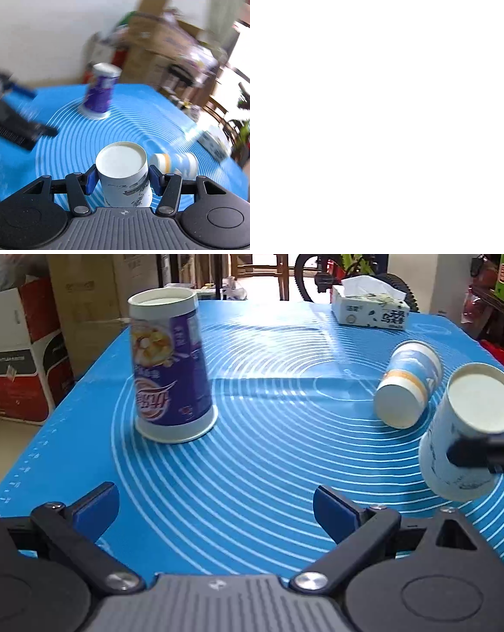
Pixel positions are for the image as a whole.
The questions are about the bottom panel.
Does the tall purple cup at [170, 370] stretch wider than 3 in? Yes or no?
no

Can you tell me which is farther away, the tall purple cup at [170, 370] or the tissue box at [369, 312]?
the tissue box

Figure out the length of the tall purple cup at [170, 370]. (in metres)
0.138 m

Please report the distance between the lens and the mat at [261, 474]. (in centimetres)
25.4 cm

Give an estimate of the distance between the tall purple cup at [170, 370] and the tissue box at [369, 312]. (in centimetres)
41.2 cm

